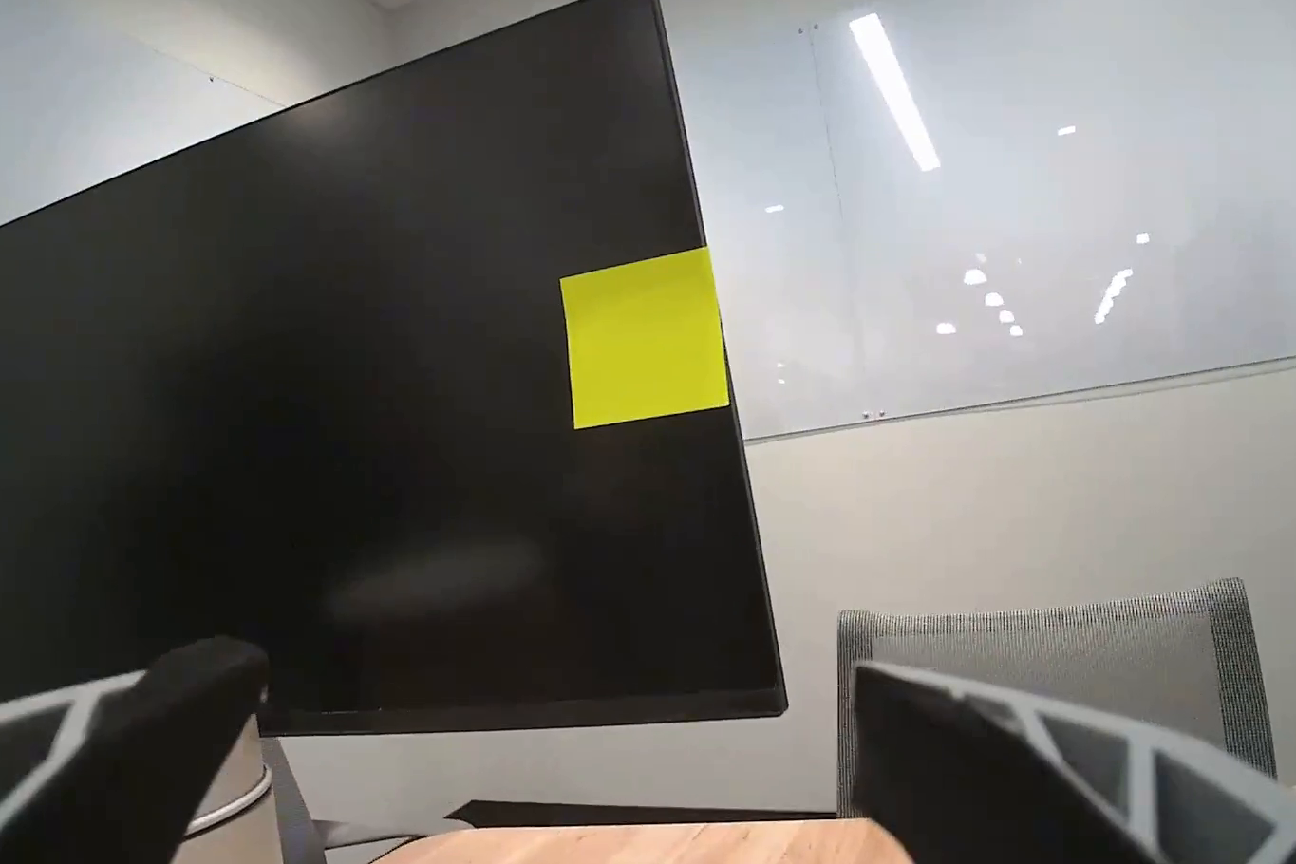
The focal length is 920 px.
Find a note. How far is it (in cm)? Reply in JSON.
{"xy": [643, 340], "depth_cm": 43.9}
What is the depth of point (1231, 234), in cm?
219.9
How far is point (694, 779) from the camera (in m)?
2.867
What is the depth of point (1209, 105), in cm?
222.5
